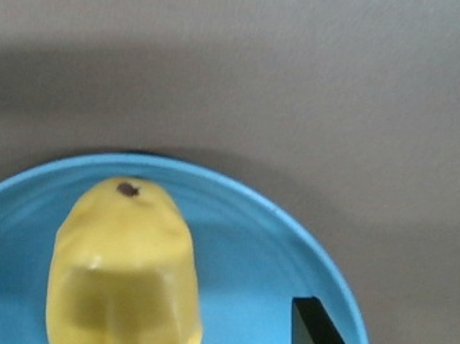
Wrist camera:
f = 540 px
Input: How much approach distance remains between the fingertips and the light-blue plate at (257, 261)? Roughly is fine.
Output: Around 52 millimeters to go.
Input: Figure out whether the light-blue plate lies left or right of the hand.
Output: My answer: right.
